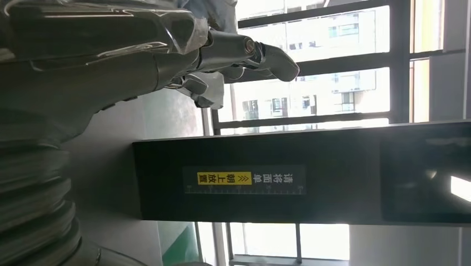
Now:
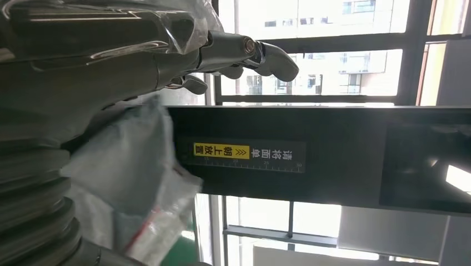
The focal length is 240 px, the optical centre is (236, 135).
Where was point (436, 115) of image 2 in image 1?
[429, 130]
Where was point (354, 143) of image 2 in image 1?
[352, 161]
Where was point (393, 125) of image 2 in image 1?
[387, 142]
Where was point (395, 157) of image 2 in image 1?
[393, 172]
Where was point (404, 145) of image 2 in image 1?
[400, 160]
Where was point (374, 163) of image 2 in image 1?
[374, 180]
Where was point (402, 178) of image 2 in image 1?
[403, 193]
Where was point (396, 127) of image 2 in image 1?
[390, 144]
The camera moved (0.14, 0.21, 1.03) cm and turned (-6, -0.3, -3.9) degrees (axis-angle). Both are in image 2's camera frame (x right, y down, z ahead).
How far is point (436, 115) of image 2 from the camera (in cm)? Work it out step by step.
In image 1: (429, 130)
Lens distortion: small
With the camera's turn undone = (429, 130) rotated by (6, 0.3, 3.9) degrees = (433, 118)
Disparity in x = 433 − 436 = -3 px, too small to triangulate
Estimated depth ≈ 27.1 cm
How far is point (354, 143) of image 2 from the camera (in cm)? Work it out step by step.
In image 1: (352, 161)
Lens distortion: small
With the camera's turn undone = (352, 161) rotated by (6, 0.3, 3.9) degrees = (351, 144)
Disparity in x = 351 − 354 = -3 px, too small to triangulate
Estimated depth ≈ 30.0 cm
